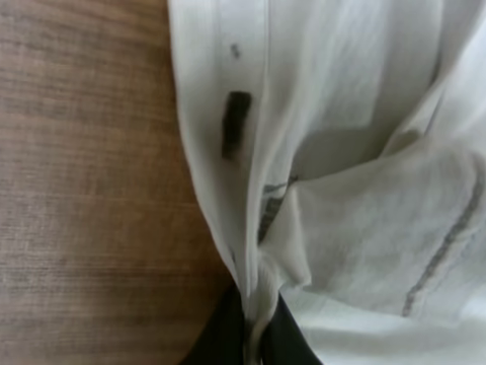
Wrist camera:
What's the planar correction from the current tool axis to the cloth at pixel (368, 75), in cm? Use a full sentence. The alignment correction needed for the cloth at pixel (368, 75) in gripper coordinates is 3.0 cm right and 6.0 cm up.
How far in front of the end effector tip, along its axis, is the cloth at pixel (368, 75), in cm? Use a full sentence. The forward distance from the fingertips along the tool axis to the cloth at pixel (368, 75) is 1.7 cm.
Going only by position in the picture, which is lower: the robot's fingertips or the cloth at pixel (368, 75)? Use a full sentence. The robot's fingertips are lower in the picture.
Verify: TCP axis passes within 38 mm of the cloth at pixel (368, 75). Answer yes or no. No
